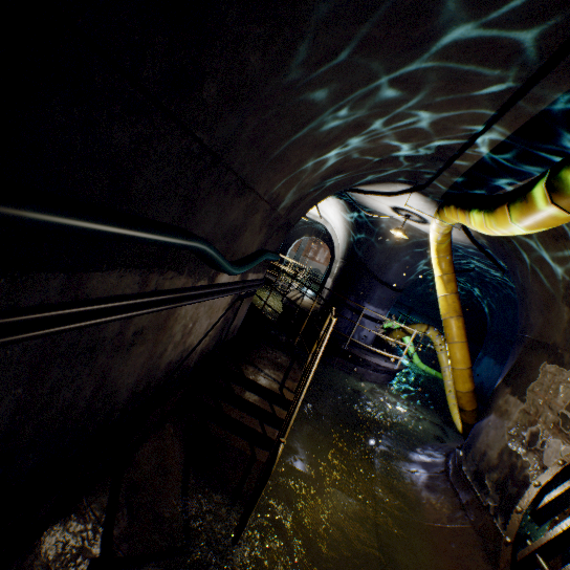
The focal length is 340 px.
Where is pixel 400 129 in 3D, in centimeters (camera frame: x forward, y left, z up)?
(362, -127, 170)

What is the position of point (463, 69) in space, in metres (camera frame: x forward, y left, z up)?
(2.53, -1.38, 1.66)

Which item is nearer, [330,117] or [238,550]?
[330,117]

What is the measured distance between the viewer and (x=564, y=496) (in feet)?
9.85

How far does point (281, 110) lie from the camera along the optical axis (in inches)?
93.8

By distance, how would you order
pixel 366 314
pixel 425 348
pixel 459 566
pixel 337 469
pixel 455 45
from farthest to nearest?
1. pixel 425 348
2. pixel 366 314
3. pixel 337 469
4. pixel 459 566
5. pixel 455 45

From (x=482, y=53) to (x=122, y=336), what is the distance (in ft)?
10.8

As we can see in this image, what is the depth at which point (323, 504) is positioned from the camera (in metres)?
4.44

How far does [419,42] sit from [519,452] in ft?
17.1

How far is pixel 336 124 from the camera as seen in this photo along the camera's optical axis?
309cm

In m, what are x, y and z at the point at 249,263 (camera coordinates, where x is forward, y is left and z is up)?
(4.21, 0.43, 0.27)

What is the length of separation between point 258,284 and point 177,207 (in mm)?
3572

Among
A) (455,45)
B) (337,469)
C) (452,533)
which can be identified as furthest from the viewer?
(337,469)

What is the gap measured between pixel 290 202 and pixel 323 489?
160 inches

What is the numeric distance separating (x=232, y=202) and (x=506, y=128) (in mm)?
2620

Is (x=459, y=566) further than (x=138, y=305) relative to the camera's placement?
Yes

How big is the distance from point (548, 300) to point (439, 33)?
4449 mm

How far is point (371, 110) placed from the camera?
305cm

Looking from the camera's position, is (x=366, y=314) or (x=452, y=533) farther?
(x=366, y=314)

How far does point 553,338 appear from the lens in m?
4.74

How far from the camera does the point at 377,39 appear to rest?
2.08 metres

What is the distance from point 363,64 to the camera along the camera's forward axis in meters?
2.30

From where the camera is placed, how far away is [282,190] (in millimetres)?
3895
